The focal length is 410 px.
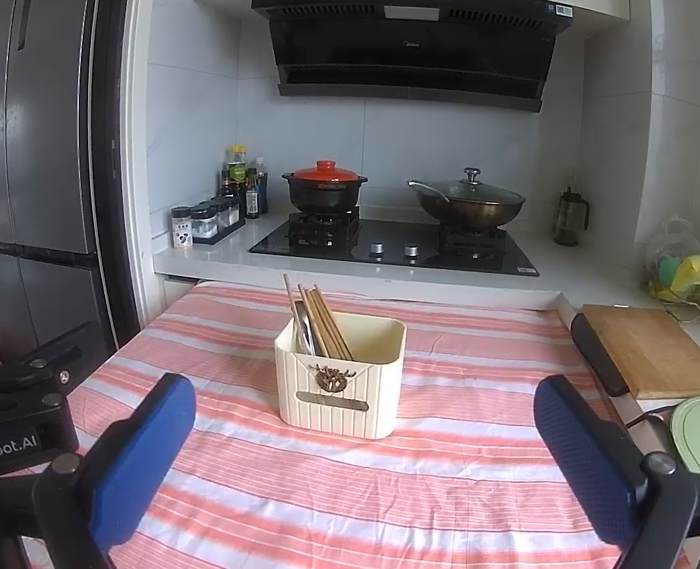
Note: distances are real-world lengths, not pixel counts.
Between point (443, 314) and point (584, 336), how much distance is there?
1.018 feet

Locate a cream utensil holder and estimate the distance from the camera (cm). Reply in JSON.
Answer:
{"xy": [340, 380], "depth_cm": 50.3}

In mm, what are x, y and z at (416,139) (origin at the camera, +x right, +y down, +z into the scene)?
(231, -502, 1356)

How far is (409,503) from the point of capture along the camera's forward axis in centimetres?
42.7

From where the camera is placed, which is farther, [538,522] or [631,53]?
[631,53]

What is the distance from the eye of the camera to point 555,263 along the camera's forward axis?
41.73 inches

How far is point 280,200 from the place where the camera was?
1.513 metres

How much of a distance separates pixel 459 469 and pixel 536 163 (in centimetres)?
118.5

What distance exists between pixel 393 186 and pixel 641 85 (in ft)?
2.967

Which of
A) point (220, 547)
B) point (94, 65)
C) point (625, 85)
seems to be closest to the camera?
point (220, 547)

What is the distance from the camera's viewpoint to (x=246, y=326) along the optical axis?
2.636 feet

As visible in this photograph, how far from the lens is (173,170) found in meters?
1.064

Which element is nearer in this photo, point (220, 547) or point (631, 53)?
point (220, 547)

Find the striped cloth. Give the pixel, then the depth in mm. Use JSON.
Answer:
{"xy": [370, 512], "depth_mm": 417}

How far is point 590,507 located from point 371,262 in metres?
0.951

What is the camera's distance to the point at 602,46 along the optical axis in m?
0.960

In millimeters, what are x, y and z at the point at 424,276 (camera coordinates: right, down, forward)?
(174, -17, 951)

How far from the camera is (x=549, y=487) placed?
42.8cm

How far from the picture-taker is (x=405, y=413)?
0.579 m

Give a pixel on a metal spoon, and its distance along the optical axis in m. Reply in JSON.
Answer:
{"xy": [306, 329], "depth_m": 0.600}
